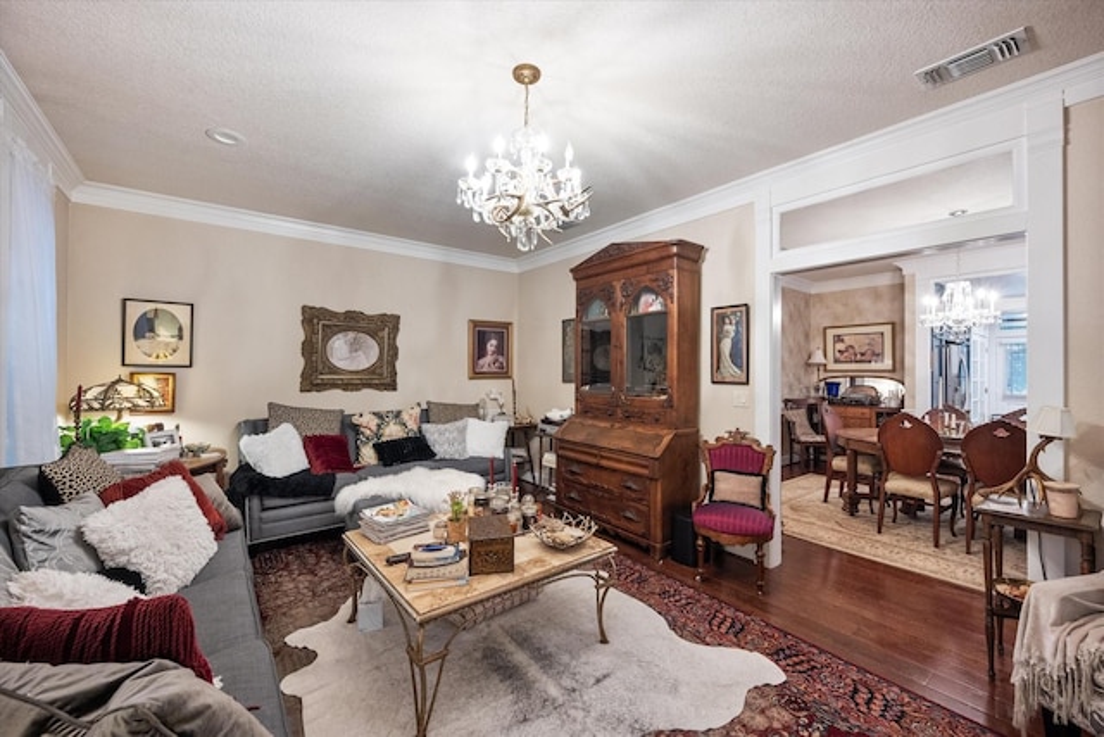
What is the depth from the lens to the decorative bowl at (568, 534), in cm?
237.5
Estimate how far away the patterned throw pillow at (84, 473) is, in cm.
215.0
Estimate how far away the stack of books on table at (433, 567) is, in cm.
204.2
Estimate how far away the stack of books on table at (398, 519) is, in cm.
248.2
